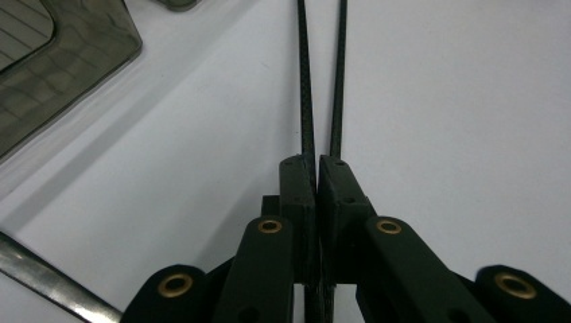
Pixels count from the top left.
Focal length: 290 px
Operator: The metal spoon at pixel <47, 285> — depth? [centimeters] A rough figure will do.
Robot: 11
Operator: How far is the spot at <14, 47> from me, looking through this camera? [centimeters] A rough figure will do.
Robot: 15
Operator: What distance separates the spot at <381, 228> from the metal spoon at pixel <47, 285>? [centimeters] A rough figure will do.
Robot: 12
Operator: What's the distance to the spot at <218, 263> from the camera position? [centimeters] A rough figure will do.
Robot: 12
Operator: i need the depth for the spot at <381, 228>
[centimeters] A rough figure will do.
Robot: 7
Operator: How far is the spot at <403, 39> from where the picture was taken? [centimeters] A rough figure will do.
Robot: 18
